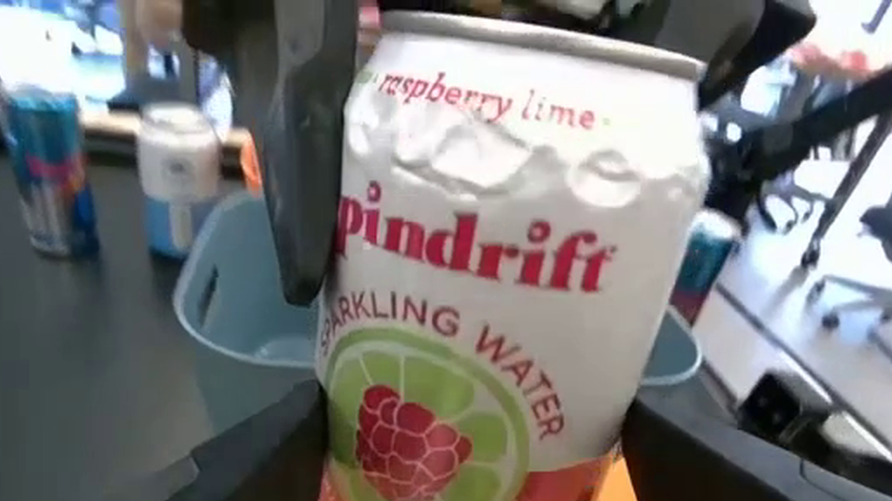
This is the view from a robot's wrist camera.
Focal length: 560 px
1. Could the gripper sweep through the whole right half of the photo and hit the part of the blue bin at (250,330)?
no
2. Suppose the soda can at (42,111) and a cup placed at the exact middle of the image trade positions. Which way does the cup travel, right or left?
left
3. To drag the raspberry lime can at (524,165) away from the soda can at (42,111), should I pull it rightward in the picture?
yes
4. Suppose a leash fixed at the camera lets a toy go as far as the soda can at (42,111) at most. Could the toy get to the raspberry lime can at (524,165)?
yes
